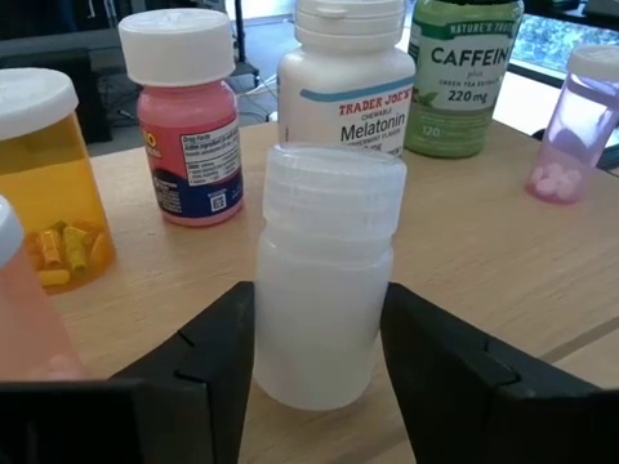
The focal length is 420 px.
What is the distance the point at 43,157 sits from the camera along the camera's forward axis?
4.71 inches

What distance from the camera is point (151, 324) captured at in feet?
0.451

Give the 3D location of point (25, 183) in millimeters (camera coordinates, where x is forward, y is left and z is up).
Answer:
(121, 87, 15)

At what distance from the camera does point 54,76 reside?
5.09 inches

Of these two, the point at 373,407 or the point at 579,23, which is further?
the point at 579,23

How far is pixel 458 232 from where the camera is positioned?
0.594ft

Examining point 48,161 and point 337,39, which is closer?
point 48,161

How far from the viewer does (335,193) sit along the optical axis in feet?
0.297

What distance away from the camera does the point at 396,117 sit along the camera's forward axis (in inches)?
6.87

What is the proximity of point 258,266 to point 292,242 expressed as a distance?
14 mm

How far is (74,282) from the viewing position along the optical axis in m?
0.147

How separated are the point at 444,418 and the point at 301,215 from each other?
4.8 cm

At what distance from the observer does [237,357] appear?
0.082 meters

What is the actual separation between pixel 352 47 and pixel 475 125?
0.100m

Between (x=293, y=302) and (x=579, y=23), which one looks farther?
(x=579, y=23)

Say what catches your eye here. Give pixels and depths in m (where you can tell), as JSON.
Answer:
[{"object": "shelf", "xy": [511, 258], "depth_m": 0.168}, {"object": "clear bottle", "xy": [326, 279]}]

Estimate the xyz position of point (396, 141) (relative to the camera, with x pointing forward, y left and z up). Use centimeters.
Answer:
(18.3, -3.7, 3.9)
